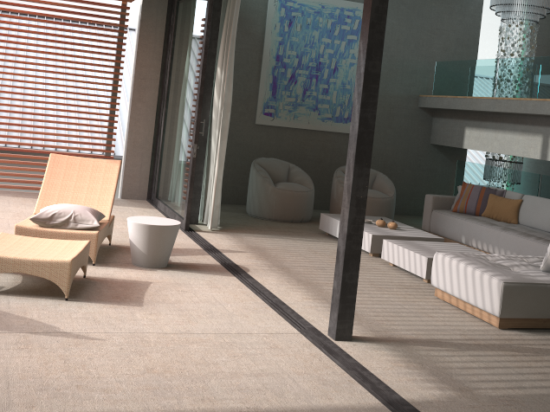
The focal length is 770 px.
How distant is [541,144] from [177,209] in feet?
15.6

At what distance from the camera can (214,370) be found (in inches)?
174

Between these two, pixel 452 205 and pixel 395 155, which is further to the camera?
pixel 395 155

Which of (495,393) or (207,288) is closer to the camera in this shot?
(495,393)

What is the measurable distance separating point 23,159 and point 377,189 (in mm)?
6376

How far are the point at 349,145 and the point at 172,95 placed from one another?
5.37 m

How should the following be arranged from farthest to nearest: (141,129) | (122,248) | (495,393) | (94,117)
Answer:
(94,117), (141,129), (122,248), (495,393)

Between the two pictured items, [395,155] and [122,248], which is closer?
[122,248]

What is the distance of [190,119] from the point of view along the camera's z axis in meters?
8.97

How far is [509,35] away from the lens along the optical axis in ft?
40.0

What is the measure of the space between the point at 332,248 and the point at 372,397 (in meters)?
4.41

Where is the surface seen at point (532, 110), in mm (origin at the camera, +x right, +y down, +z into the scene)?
(3267, -1212, 9615)

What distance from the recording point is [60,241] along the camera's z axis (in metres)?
6.10

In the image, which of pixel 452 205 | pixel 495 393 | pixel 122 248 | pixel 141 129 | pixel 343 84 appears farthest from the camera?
pixel 343 84

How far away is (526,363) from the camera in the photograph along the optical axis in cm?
512

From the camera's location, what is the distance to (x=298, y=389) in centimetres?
427

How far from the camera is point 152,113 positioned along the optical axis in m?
10.9

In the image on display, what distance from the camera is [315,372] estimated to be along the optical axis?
4560 millimetres

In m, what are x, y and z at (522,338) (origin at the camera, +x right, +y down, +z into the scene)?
(1.80, 0.96, 5.71)

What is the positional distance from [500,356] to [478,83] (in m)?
6.67

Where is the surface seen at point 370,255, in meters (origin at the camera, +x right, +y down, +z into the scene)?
(1.04, 0.53, 8.45)

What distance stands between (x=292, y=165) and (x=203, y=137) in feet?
6.99

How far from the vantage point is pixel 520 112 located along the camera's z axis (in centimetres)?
984
